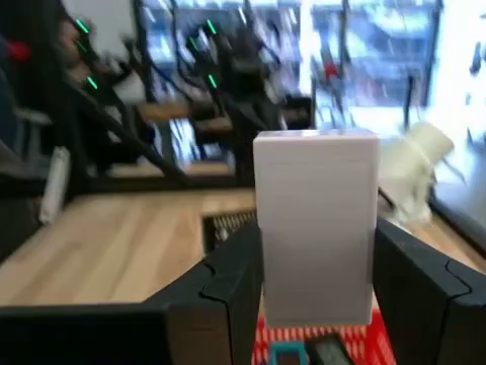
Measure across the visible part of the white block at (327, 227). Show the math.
Real span ~ 3.3 cm
Edge pixels: (261, 229), (375, 227)
Span in pixels = sqrt((375 - 261)**2 + (229 - 227)**2) = 114 px
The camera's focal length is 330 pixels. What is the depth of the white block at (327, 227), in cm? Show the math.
Depth = focal length * real span / span in pixels = 330 * 3.3 / 114 = 9.6 cm
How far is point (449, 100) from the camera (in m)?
4.053
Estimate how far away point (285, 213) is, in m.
0.094
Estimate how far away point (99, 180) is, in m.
0.729
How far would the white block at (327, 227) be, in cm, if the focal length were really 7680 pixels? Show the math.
Depth = focal length * real span / span in pixels = 7680 * 3.3 / 114 = 222.3 cm
